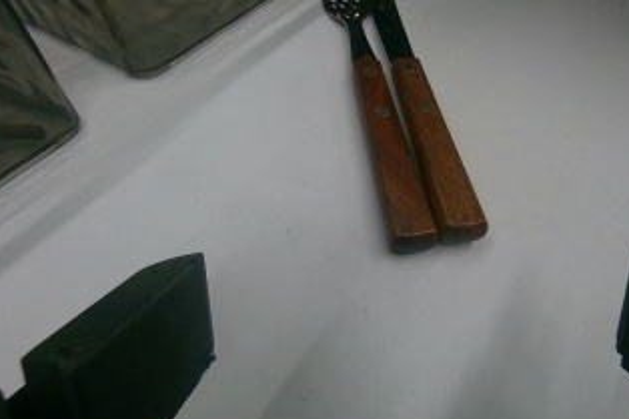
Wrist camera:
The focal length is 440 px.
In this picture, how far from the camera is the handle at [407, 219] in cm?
14.2 centimeters.
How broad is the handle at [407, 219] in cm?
1.4 centimeters.
